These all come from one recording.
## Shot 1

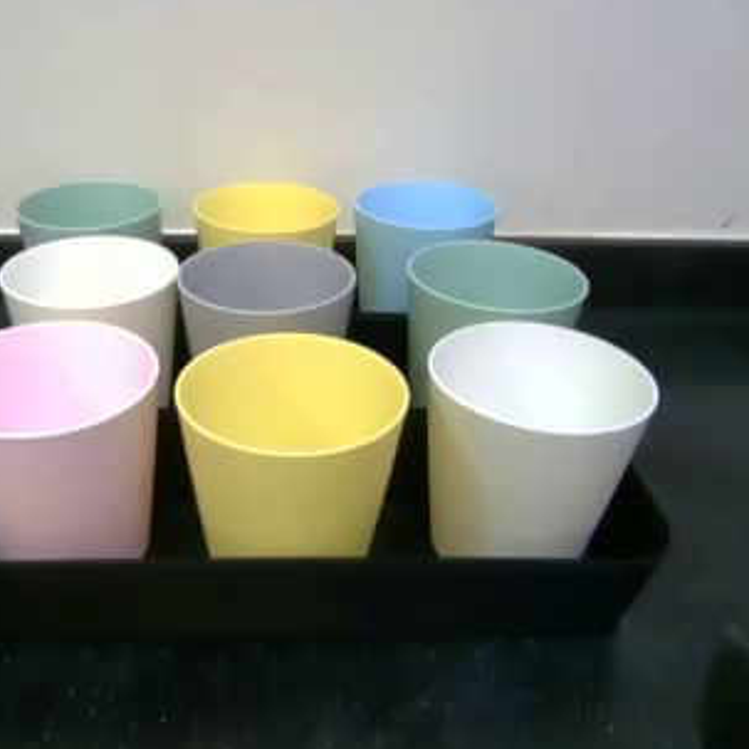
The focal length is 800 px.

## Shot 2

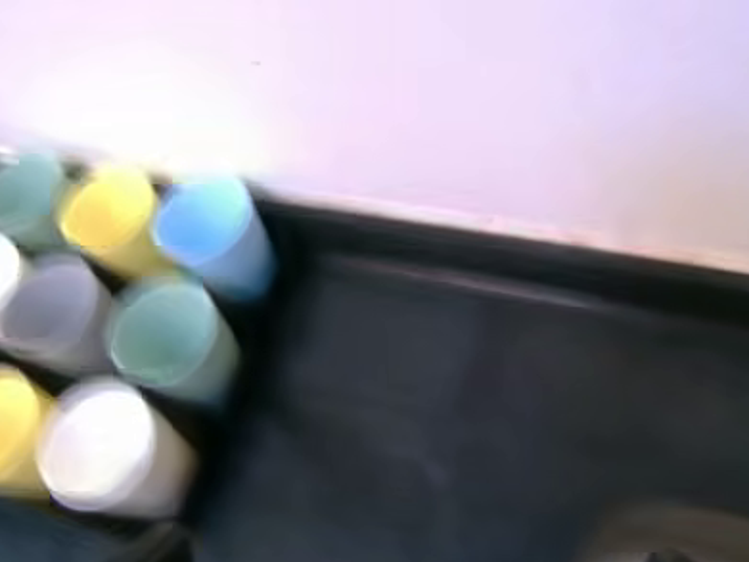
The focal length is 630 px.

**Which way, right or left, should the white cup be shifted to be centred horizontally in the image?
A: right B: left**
A

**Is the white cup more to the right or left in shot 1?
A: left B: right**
B

